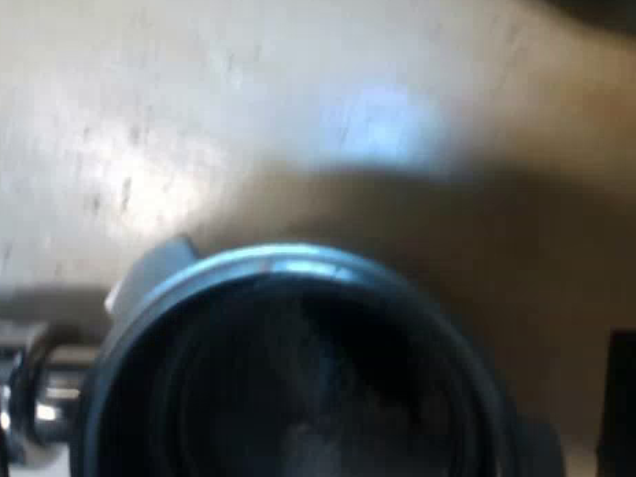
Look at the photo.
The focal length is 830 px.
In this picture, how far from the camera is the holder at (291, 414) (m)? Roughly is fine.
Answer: Its depth is about 0.13 meters.
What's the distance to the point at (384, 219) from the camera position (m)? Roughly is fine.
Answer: 0.14 meters or so.
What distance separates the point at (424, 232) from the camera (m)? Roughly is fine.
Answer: Roughly 0.14 meters from the viewpoint.
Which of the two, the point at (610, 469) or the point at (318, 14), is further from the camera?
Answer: The point at (318, 14) is further away.
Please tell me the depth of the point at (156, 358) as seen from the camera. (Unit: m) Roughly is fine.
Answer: I'd estimate 0.12 meters.
